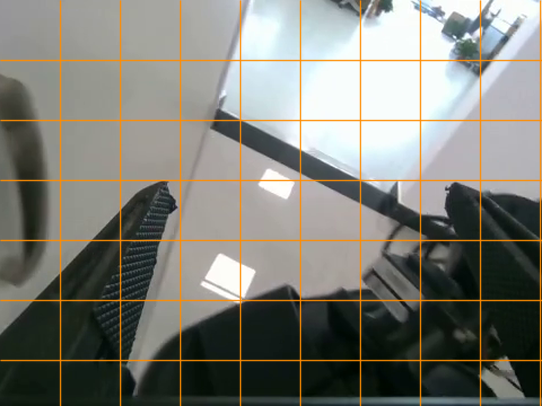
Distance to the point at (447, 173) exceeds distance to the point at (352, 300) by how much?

0.904 meters, approximately.

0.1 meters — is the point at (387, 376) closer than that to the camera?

No

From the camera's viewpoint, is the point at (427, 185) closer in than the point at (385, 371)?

No

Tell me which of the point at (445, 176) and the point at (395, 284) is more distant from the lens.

It's the point at (445, 176).

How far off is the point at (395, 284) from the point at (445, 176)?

Just about 1.114 meters.

